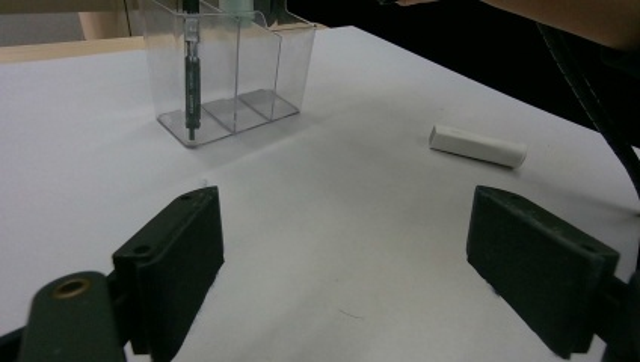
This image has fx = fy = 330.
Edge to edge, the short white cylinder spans 2.3cm.
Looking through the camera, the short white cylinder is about 31.8cm away.
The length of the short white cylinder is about 9.3cm.
